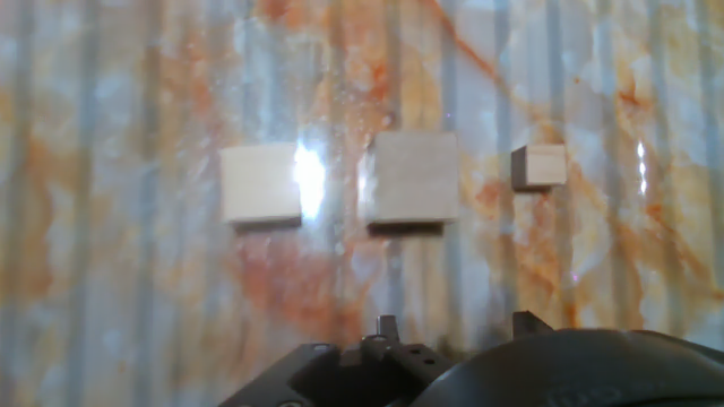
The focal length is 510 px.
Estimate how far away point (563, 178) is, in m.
0.381
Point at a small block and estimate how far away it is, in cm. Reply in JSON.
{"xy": [539, 167], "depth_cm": 38.0}
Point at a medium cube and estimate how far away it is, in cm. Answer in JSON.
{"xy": [260, 184], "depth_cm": 33.6}
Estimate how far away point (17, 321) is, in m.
0.356
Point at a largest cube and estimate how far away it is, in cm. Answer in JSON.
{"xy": [413, 179], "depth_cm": 33.6}
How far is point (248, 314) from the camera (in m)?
0.374
